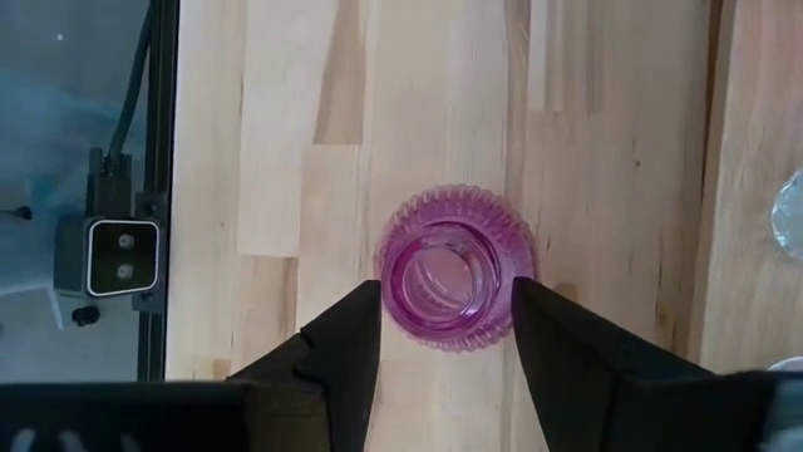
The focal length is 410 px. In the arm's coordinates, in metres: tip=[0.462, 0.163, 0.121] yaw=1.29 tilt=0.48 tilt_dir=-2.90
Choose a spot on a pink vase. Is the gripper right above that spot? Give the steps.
Pink vase: at (456, 246)
Going straight down, the gripper lands at: (458, 287)
Error right in the picture ≈ -0.001 m
Error up in the picture ≈ 0.013 m
Picture right, in the arm's axes = (cos(yaw), sin(yaw)) = (cos(1.29), sin(1.29)) = (0.277, 0.961)
Picture up, in the arm's axes = (-sin(yaw), cos(yaw)) = (-0.961, 0.277)
Move = error right × picture right + error up × picture up = -0.001 × (0.277, 0.961) + 0.013 × (-0.961, 0.277) = (-0.013, 0.003) m
New position = tip + move = (0.462, 0.163) + (-0.013, 0.003) = (0.449, 0.166) m
Distance to move = √((-0.013)² + 0.003²) = 0.013 m
Lined up (within 0.02 m)? 0.013 < 0.02, so yes
